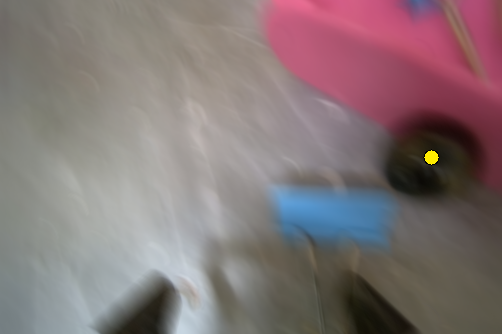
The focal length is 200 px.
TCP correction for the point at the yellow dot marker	right: 60 millimeters / up: 62 millimeters
